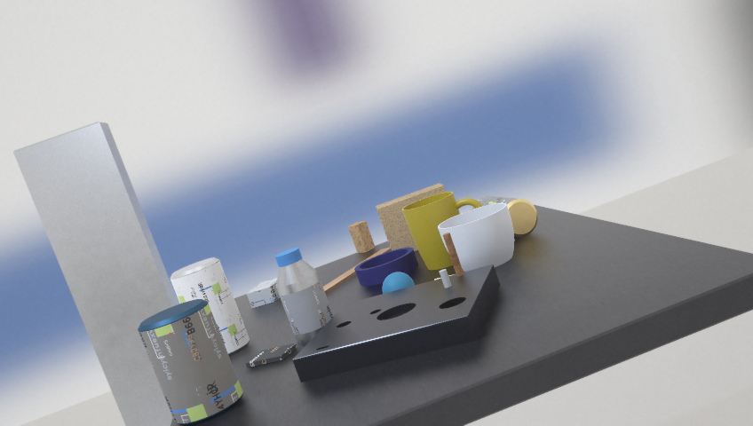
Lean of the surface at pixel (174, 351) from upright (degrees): 0
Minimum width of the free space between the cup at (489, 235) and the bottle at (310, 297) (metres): 0.166
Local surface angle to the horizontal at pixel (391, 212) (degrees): 90
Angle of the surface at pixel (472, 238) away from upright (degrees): 3
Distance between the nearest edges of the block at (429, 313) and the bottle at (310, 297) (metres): 0.013
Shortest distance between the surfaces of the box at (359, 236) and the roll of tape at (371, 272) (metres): 0.205
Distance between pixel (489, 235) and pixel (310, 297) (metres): 0.231
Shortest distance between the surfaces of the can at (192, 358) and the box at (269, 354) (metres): 0.075
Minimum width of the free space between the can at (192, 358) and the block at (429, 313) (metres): 0.064
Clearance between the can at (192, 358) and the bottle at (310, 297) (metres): 0.117
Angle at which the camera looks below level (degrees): 7
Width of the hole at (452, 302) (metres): 0.029
